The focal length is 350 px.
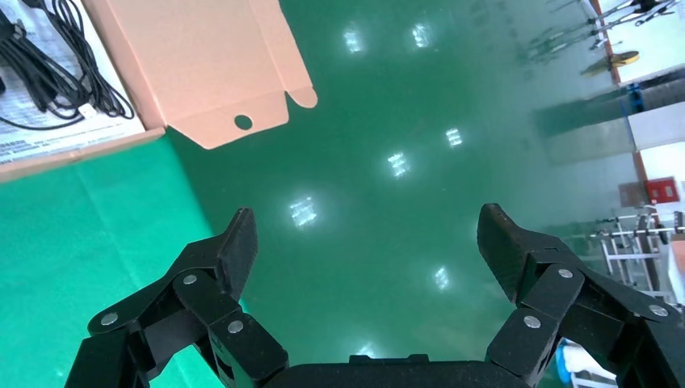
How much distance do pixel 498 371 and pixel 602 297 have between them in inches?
2.00

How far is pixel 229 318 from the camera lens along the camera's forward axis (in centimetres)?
8.5

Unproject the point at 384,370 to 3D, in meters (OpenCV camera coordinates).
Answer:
(0.008, 0.033, 0.068)

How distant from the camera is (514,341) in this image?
7.6cm

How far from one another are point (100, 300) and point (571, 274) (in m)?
0.470

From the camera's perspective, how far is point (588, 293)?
10.0 centimetres

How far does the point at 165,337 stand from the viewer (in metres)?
0.095

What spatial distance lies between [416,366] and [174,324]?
0.218ft

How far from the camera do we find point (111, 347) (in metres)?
0.078

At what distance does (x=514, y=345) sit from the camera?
2.96 inches

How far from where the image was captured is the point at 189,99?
0.426 meters

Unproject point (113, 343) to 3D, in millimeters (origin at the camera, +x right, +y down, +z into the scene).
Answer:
(-52, 33, 79)

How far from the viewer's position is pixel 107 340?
0.261 ft

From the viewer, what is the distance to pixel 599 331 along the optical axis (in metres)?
0.095

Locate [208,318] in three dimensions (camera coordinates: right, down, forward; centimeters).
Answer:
(-3.3, 2.9, 8.6)

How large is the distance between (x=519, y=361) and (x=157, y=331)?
0.087 meters
